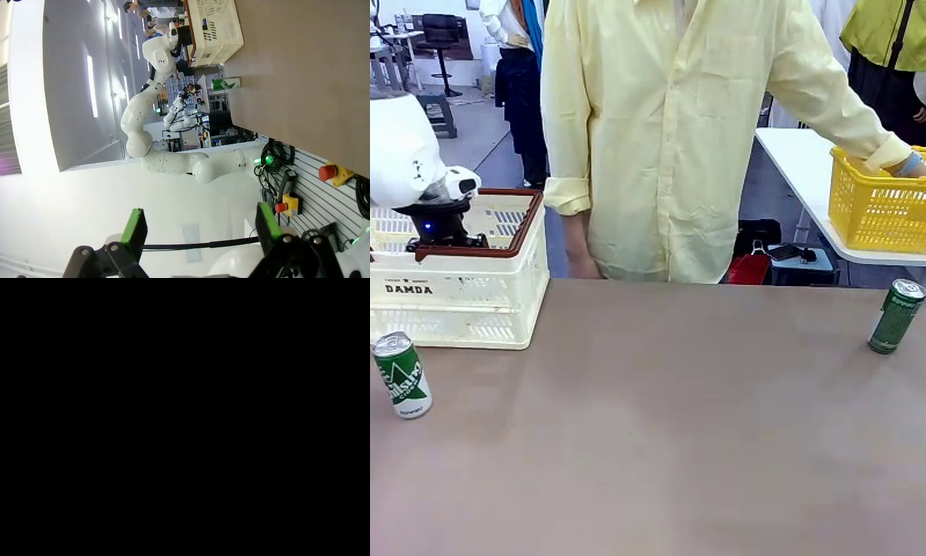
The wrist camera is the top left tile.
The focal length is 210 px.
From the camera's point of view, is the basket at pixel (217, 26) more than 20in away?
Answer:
yes
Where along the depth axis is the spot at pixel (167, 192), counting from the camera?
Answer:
216.1cm
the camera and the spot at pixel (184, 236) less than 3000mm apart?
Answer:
yes
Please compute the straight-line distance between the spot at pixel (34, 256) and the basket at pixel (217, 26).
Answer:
392.9cm
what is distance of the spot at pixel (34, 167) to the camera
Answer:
221.0cm
